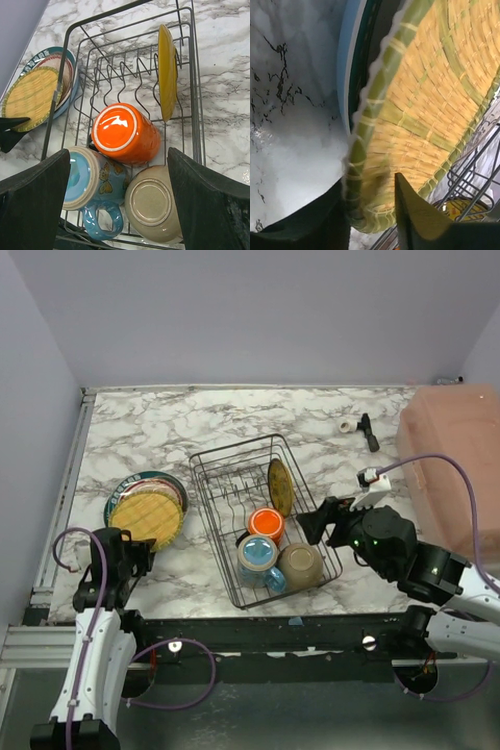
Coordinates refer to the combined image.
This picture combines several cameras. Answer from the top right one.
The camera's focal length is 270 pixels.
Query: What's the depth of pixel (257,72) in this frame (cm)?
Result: It's about 12.4 centimeters away.
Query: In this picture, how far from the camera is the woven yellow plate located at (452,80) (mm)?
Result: Close to 169 millimeters.
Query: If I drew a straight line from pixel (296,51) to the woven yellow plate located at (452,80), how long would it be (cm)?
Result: ~9.5 centimeters
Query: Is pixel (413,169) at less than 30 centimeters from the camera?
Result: yes
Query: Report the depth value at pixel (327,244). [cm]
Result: 7.9 centimeters from the camera.
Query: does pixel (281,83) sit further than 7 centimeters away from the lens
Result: yes
